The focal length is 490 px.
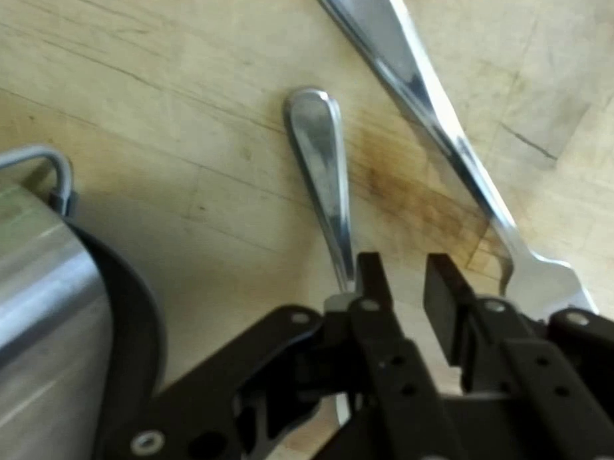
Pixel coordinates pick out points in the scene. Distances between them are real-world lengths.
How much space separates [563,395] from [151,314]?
0.119 m

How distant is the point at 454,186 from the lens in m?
0.177

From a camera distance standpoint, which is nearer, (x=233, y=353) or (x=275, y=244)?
(x=233, y=353)

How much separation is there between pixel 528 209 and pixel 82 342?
0.502 feet

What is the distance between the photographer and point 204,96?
0.178m

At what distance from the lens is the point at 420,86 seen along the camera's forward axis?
0.544 feet

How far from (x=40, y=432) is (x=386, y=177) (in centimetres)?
13.2

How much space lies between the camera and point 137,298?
155 mm

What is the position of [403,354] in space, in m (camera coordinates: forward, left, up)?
(0.098, -0.019, -0.025)

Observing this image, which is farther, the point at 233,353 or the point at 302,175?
the point at 302,175

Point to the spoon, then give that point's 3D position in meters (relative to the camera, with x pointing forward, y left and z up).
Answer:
(325, 166), at (0.179, -0.007, 0.023)

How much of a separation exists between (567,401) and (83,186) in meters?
0.183

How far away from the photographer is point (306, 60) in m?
0.169

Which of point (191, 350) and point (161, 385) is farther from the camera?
point (191, 350)

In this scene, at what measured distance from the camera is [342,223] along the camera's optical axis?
7.29 inches

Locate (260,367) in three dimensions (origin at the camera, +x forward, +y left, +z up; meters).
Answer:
(0.101, 0.010, -0.028)

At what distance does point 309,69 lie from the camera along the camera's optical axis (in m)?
0.170

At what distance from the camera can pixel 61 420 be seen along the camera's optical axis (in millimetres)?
134
